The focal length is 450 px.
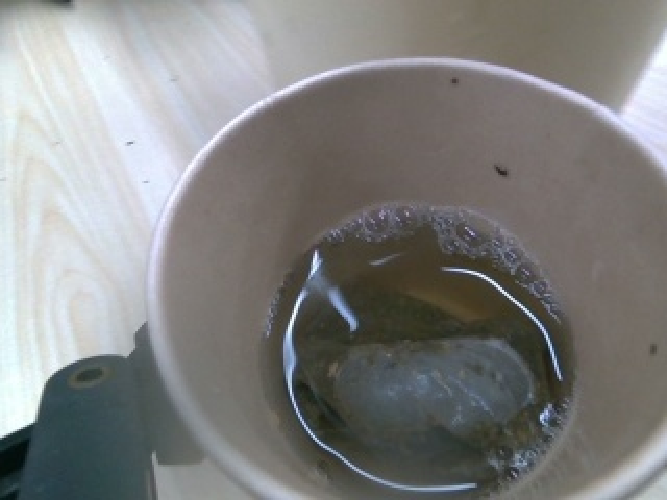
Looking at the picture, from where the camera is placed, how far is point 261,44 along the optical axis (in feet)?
0.86

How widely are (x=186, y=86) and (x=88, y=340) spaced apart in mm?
147

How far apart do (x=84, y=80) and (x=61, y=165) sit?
0.07 metres

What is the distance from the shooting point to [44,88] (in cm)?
26.5

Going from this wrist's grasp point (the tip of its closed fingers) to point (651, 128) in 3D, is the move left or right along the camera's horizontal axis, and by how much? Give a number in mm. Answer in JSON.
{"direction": "right", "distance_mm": 123}

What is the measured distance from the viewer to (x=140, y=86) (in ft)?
0.83

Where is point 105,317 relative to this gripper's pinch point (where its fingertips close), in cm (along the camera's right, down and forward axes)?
(-9.7, 1.8, 5.6)

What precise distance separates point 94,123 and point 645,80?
0.27m

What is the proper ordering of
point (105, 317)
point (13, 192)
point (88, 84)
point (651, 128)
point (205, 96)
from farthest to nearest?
1. point (88, 84)
2. point (205, 96)
3. point (13, 192)
4. point (651, 128)
5. point (105, 317)

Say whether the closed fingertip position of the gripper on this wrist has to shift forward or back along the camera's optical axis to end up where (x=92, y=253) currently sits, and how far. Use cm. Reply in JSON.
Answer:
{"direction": "forward", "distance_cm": 7.5}

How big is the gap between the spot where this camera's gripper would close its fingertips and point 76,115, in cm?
21.5

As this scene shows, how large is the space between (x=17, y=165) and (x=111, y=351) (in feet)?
0.41

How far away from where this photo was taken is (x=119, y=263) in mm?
182

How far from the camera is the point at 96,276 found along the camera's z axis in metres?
0.18

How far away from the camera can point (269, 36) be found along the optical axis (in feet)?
0.88

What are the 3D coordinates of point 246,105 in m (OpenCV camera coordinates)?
(-0.043, -0.073, 0.231)

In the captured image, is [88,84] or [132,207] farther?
[88,84]

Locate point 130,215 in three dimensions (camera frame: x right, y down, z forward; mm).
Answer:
(-86, -15, 196)

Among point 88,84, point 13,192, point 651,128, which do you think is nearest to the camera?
point 651,128

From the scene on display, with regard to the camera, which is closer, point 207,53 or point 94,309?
point 94,309

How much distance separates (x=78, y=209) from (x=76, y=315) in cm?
5.6

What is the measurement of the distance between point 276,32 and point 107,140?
4.55 inches

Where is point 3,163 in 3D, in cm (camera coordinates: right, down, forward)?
(-16.0, -4.2, 22.8)

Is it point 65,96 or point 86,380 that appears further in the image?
point 65,96

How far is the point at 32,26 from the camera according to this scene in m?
0.32

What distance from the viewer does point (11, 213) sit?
0.676 feet

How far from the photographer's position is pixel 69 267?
18.4cm
